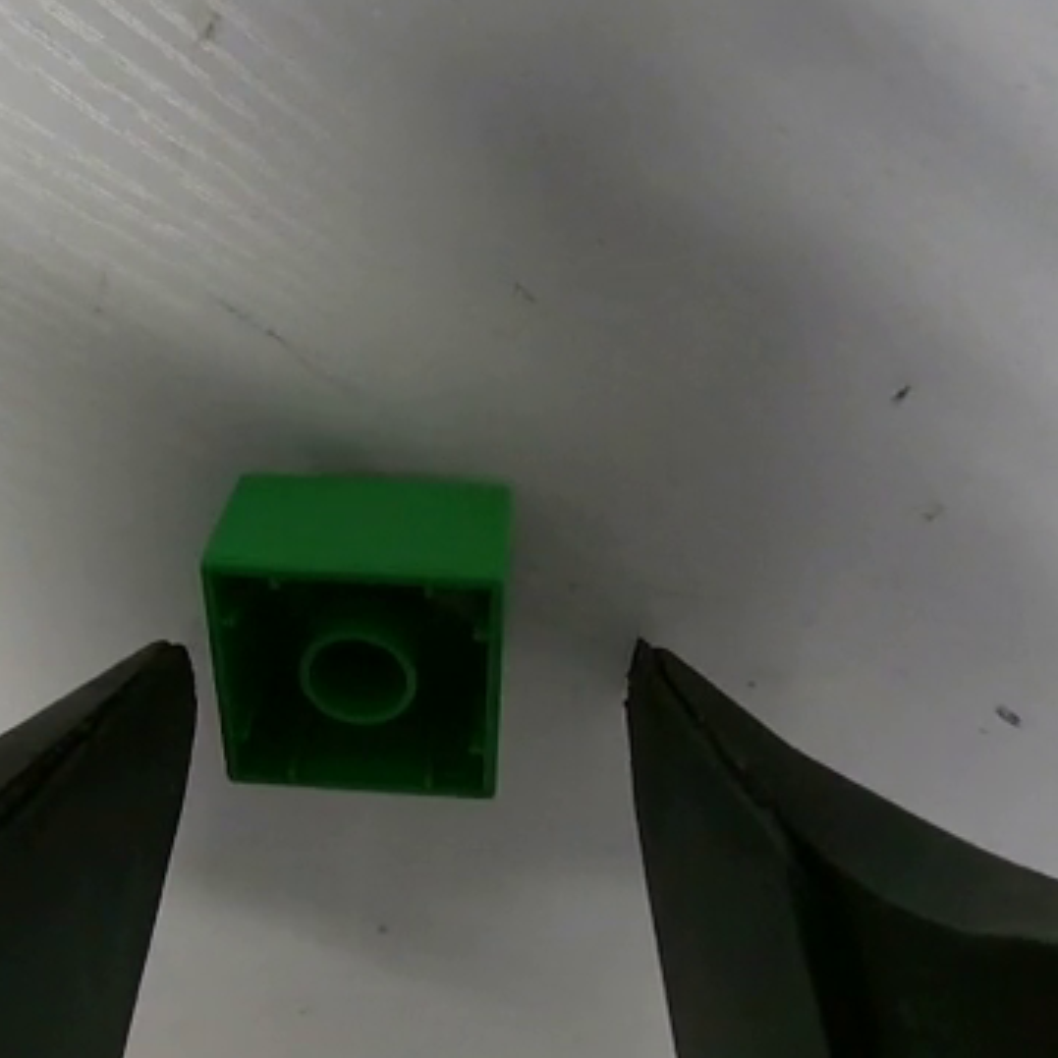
the green brick at pixel [349, 584] physical width = 3.1 cm.
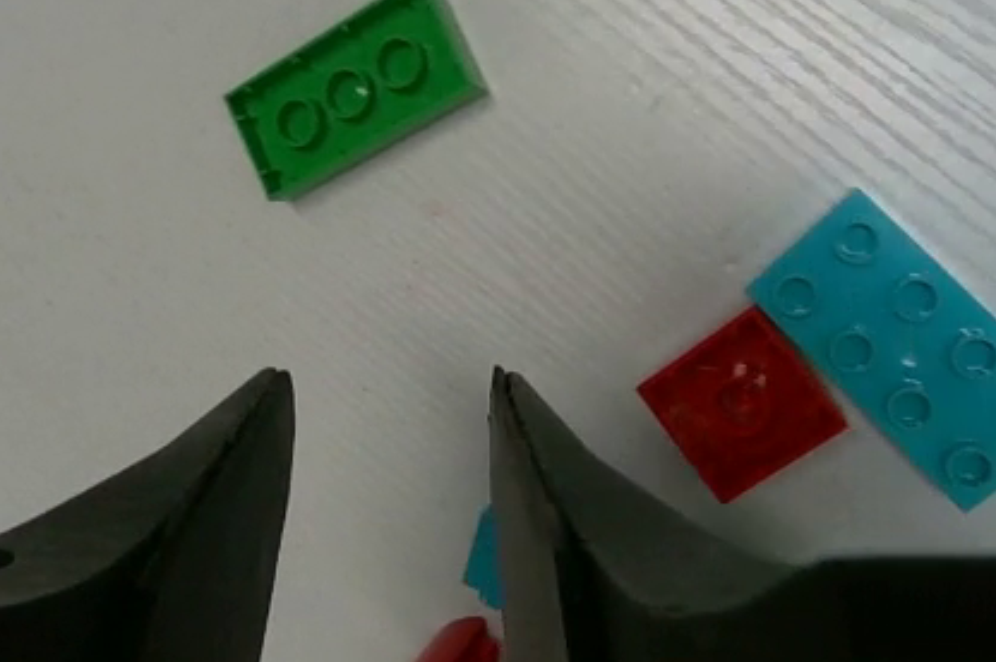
the red square at pixel [742, 404] physical width = 3.2 cm.
